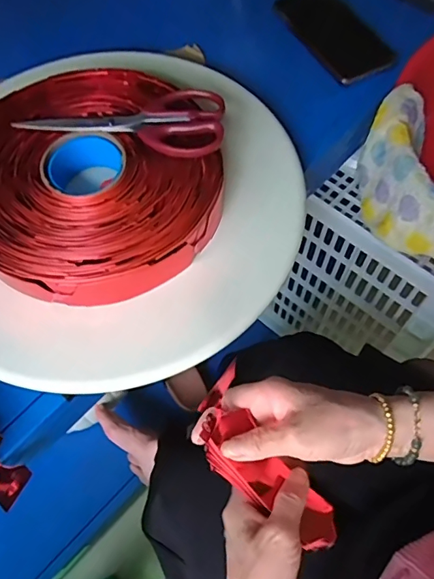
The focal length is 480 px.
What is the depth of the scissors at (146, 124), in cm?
45.9
